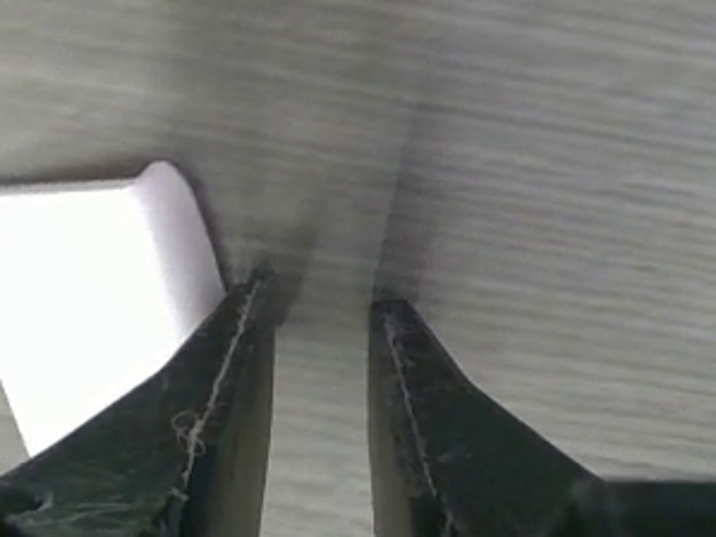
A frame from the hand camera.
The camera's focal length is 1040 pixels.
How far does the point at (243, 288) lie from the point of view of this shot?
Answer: 0.145 metres
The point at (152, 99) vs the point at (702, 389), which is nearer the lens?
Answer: the point at (152, 99)
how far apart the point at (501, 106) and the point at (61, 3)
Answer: 0.059 metres
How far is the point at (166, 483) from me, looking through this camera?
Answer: 0.079 metres
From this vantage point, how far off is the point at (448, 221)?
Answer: 0.145 metres
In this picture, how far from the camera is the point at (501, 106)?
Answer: 0.135 metres
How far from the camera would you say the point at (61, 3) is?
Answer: 0.130 metres
